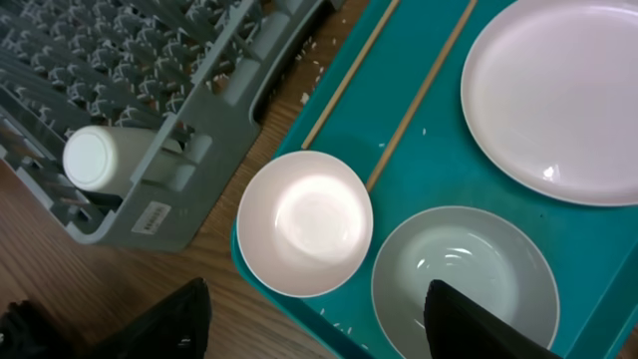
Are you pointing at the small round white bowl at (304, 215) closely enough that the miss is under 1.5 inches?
no
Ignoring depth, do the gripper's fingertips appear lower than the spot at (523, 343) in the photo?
No.
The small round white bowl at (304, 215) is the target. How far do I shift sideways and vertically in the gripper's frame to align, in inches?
In the gripper's frame, pointing the fingers straight at the small round white bowl at (304, 215) calls for a shift of 0.5 inches to the left and 3.3 inches down.
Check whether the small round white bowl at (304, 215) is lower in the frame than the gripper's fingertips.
No.
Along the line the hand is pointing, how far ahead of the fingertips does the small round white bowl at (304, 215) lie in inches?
Along the tool axis, the small round white bowl at (304, 215) sits beyond the tool tip by 7.3 inches.
